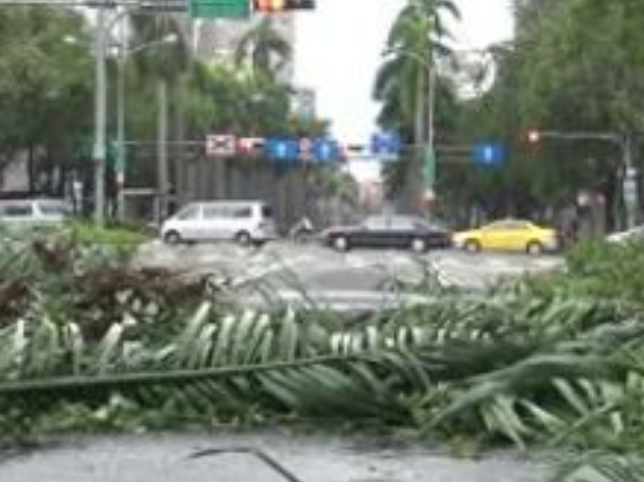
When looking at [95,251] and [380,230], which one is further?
[380,230]

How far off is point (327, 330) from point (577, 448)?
9.34 feet

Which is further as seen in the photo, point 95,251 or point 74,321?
point 95,251

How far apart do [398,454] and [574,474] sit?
7.98 ft

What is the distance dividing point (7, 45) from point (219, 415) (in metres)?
68.0

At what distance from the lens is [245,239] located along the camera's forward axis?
66353 mm

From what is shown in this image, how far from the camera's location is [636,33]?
38533 millimetres

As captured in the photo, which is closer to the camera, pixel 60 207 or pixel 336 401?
pixel 336 401

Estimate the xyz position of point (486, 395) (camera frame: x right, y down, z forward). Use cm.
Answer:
(83, 78, 1011)

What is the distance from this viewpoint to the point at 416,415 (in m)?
10.4

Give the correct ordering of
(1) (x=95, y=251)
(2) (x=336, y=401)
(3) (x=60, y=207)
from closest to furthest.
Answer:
(2) (x=336, y=401) → (1) (x=95, y=251) → (3) (x=60, y=207)

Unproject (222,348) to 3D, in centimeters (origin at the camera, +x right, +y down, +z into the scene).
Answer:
(-54, 58, 1077)

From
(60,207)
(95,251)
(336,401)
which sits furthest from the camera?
(60,207)

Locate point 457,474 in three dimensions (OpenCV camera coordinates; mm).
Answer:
(614, 1061, 9125)

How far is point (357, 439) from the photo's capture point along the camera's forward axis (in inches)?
410

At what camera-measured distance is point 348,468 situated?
30.6 feet

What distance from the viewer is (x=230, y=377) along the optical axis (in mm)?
10522

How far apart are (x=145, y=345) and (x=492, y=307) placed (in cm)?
200

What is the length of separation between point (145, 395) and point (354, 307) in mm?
2098

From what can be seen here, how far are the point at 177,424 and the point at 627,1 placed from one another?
25.5m

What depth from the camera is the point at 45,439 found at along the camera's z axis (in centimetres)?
1018

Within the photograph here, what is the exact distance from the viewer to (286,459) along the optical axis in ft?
31.7

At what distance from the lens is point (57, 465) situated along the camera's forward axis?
30.3 feet
